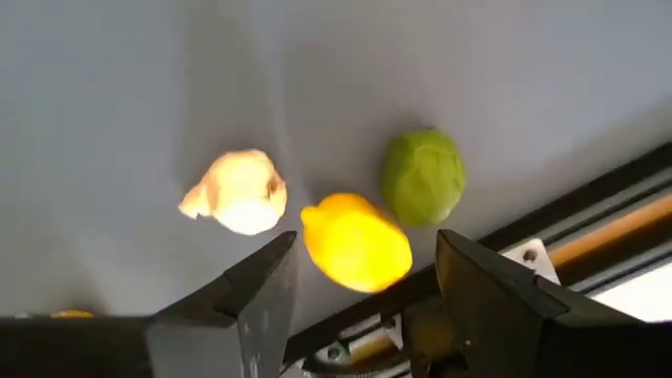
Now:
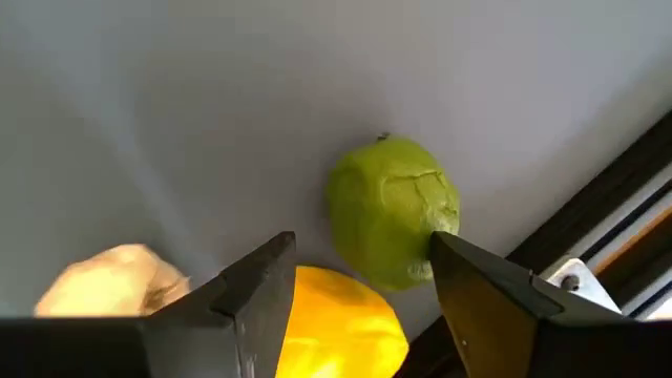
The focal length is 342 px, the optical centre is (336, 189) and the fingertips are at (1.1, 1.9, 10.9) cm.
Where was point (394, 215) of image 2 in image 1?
[419, 172]
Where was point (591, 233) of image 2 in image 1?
[560, 223]
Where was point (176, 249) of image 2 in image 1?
[282, 163]
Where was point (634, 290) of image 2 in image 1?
[584, 274]
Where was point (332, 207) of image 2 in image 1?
[387, 163]
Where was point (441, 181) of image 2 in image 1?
[456, 161]
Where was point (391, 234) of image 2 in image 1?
[415, 184]
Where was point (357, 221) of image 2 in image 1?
[397, 171]
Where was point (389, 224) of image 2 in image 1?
[414, 176]
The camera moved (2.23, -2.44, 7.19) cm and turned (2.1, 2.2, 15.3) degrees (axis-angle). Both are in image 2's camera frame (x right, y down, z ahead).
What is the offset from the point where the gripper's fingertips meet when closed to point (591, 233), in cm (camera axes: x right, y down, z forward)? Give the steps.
Same point in image 1: (560, 223)
Lens distortion: small
Corrected for the turn = (560, 223) rotated by (-2.1, -2.2, -15.3) degrees = (545, 177)
Disparity in y = 177 - 233 = -56 px
Pixels from centre = 177 - 189 = -12 px
Depth = (focal length × move down - pixels from centre × move ahead) / disparity = (342 × (-2.44) - (-12) × 7.19) / (-56) = (-834.48 - (-86.28)) / (-56) = -748.2 / (-56) = 13.4 cm
Right of the camera ≈ 10.2 cm
Down from the camera ≈ 1.8 cm
Offset = (right, down, depth) - fingertips = (10.2, 1.8, 13.4) - (1.1, 1.9, 10.9) = (9.1, -0.1, 2.5) cm
Would the fingertips close on that exact spot? no
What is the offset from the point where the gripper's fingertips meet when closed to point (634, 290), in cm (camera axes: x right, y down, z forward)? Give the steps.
Same point in image 1: (584, 274)
Lens distortion: small
Corrected for the turn = (584, 274) rotated by (-2.1, -2.2, -15.3) degrees = (581, 219)
Disparity in y = 219 - 290 = -71 px
Pixels from centre = 219 - 189 = 30 px
Depth = (focal length × move down - pixels from centre × move ahead) / disparity = (342 × (-2.44) - 30 × 7.19) / (-71) = (-834.48 - 215.7) / (-71) = -1050.18 / (-71) = 14.8 cm
Right of the camera ≈ 13.1 cm
Down from the camera ≈ 4.4 cm
Offset = (right, down, depth) - fingertips = (13.1, 4.4, 14.8) - (1.1, 1.9, 10.9) = (12.0, 2.5, 3.9) cm
Would the fingertips close on that exact spot? no
